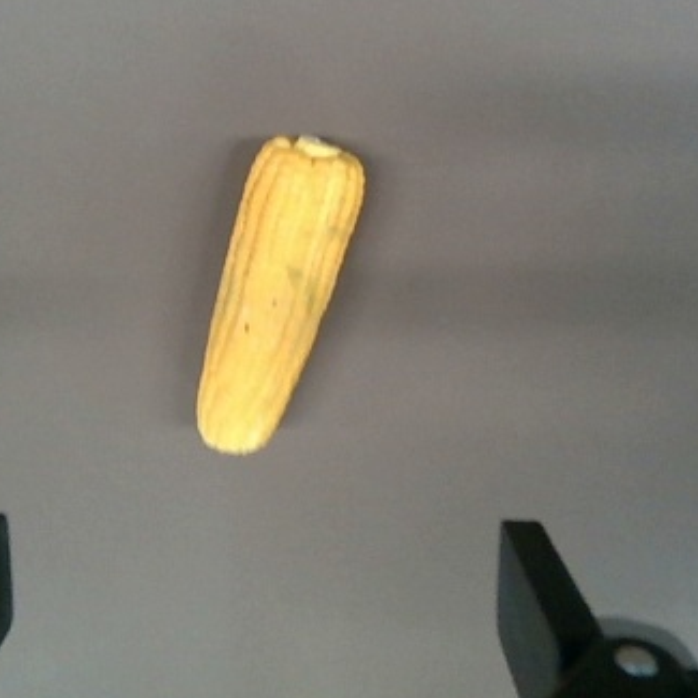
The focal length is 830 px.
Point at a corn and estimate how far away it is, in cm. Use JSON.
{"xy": [282, 295], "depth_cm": 36.3}
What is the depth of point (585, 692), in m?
0.099
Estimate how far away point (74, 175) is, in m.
0.389
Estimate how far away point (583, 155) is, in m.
0.387
